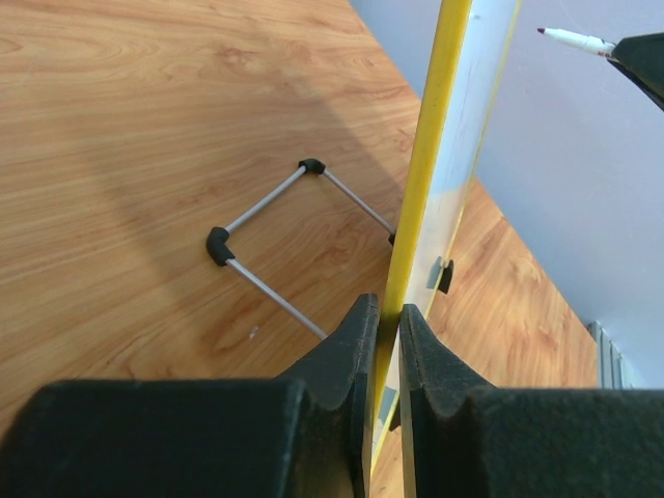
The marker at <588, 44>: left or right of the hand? right
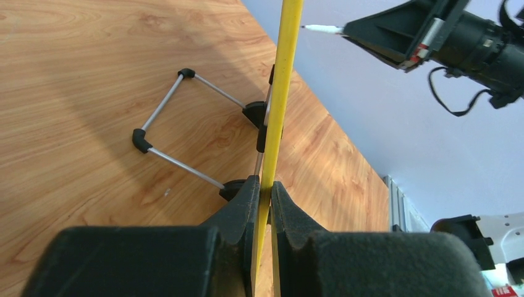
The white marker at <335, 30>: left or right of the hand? right
